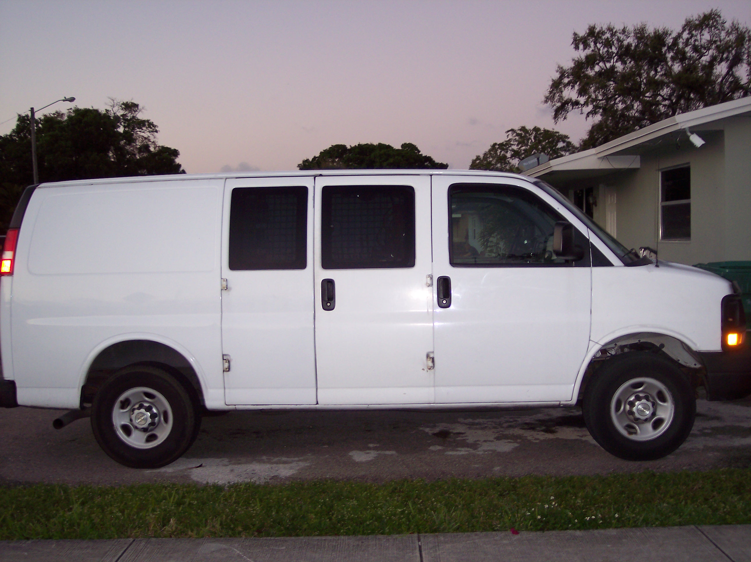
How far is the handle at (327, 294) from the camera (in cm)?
561.2
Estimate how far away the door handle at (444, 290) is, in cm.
557.6
